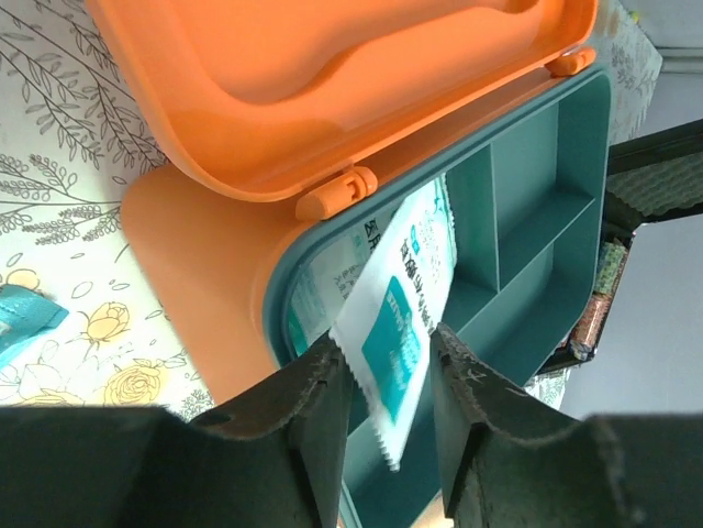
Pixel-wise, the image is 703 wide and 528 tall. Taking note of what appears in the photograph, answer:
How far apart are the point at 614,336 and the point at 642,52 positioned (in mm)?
416

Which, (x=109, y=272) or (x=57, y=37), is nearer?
(x=57, y=37)

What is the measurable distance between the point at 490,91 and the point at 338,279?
0.295 feet

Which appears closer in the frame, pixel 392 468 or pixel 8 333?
pixel 8 333

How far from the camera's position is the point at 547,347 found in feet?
0.892

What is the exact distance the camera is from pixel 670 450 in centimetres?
2.9

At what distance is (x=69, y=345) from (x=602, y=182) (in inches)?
11.00

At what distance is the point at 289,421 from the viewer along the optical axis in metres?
0.071

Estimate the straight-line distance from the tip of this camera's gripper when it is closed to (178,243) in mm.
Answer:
80

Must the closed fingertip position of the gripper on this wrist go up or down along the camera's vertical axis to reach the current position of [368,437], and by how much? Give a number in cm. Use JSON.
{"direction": "down", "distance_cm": 5.7}

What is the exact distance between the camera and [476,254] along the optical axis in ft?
0.672

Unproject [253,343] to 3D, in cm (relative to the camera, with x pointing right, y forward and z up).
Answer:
(-2.9, 14.6, -2.4)

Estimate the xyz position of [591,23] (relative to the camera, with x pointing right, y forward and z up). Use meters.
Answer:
(0.114, 0.214, 0.114)

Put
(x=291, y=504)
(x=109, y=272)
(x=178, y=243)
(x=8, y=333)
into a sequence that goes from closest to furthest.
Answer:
(x=291, y=504) → (x=178, y=243) → (x=8, y=333) → (x=109, y=272)

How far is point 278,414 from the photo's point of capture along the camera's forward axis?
0.076 meters

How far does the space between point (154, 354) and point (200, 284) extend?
0.346 feet

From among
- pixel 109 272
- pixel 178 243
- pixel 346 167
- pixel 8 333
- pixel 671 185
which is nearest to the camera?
pixel 346 167

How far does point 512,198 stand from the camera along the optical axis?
0.793 ft

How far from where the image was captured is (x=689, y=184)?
1.686ft

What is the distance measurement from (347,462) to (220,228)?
4.58 inches

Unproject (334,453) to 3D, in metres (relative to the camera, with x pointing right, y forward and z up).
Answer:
(-0.004, 0.106, -0.043)

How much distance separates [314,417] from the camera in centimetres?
8.1

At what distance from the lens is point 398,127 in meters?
0.151

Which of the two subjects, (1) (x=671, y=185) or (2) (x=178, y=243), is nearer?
(2) (x=178, y=243)

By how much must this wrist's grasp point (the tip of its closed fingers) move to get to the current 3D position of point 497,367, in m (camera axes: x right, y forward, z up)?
(0.071, 0.114, -0.039)

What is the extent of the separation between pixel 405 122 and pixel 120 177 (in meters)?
0.132

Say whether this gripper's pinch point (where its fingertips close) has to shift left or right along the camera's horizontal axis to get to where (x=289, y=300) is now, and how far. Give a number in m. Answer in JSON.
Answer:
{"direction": "left", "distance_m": 0.028}
